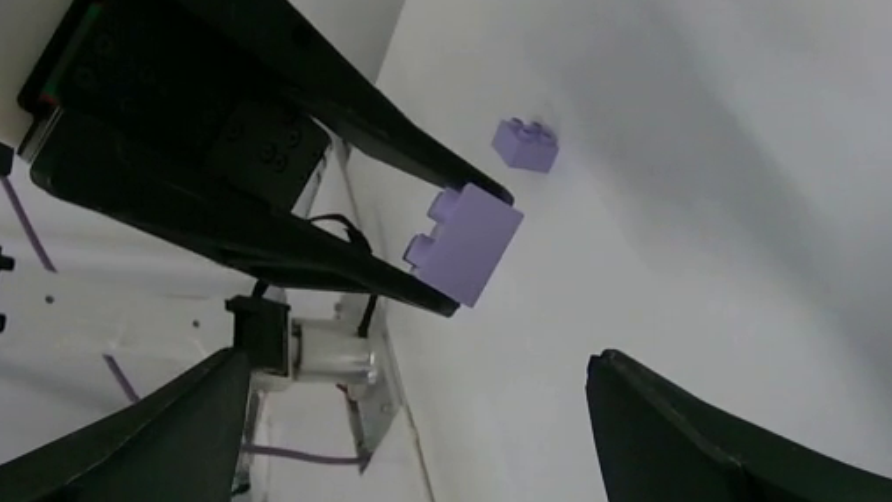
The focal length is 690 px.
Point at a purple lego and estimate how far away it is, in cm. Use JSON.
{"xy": [455, 260], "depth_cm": 20.3}
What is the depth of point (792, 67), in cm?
29.7
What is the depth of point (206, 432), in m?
0.119
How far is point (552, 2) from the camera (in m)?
0.476
